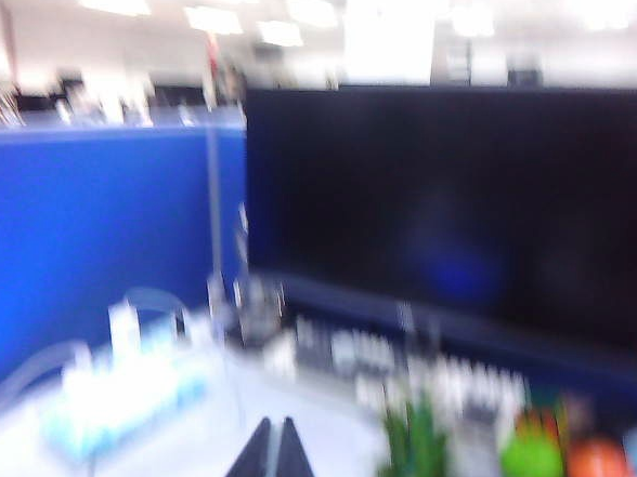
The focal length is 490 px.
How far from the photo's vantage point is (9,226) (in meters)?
0.779

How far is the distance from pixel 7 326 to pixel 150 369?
0.778 ft

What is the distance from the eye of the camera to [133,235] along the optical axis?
0.987 meters

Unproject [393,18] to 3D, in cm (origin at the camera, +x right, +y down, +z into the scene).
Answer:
(68.2, -199.3, 446.4)

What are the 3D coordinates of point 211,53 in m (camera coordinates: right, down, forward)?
(-1.082, -1.880, 5.012)

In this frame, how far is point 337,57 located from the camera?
474.4 cm

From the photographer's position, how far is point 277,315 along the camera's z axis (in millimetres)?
1001

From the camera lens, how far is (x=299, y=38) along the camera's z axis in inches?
189.79

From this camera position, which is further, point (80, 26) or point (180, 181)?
point (80, 26)

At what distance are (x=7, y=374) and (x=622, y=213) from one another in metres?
0.943

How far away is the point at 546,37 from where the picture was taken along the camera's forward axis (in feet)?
13.922

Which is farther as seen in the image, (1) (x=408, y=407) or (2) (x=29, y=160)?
(2) (x=29, y=160)

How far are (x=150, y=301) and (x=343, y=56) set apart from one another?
4.154m

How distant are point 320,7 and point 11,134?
441.8cm

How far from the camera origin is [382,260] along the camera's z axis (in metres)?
0.771

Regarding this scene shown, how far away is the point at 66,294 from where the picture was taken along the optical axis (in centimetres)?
88.6

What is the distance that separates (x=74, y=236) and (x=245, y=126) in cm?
36.2

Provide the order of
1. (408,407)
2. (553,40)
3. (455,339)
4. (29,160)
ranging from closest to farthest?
(408,407) < (29,160) < (455,339) < (553,40)

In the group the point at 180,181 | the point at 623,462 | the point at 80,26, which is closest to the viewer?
the point at 623,462

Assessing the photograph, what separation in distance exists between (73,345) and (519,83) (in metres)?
0.857

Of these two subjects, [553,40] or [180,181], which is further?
[553,40]

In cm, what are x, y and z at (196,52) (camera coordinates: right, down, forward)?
(-124.0, -189.8, 503.3)

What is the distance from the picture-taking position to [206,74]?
5050 mm
